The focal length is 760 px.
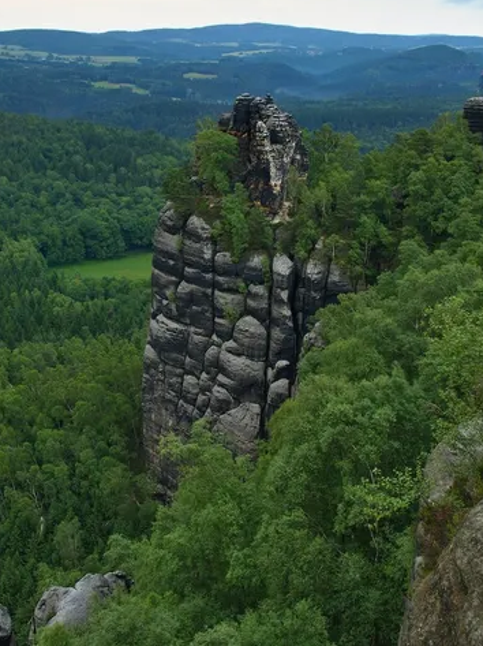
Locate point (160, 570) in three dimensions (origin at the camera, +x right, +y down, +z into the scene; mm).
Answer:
(-2983, 9067, 28154)

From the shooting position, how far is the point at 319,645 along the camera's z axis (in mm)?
19887

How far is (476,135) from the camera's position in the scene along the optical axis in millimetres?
62811

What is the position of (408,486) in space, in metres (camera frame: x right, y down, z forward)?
(4.62, 4.53, 21.31)

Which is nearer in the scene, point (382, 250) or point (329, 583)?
point (329, 583)

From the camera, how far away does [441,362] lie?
2407 centimetres

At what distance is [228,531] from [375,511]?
7.61m

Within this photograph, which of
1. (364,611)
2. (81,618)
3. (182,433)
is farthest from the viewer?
(182,433)

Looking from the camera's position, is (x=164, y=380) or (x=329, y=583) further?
(x=164, y=380)

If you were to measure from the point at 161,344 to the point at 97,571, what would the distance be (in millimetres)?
17232

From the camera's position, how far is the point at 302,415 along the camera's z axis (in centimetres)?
2866

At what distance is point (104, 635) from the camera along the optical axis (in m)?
20.7

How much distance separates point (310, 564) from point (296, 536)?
0.86 m

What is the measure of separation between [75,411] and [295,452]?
47.2 metres

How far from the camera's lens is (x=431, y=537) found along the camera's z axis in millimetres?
18483

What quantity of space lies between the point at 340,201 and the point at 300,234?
398 cm

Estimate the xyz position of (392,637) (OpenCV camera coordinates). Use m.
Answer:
(4.10, 8.54, 21.01)

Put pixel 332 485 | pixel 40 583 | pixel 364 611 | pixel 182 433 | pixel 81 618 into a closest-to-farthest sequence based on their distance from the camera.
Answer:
pixel 364 611 → pixel 332 485 → pixel 81 618 → pixel 40 583 → pixel 182 433

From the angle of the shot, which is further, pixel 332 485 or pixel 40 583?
pixel 40 583

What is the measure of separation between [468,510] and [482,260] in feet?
88.5

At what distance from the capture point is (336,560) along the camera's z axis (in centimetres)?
2222

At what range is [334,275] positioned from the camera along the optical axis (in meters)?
51.5

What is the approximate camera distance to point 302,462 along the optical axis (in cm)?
2466
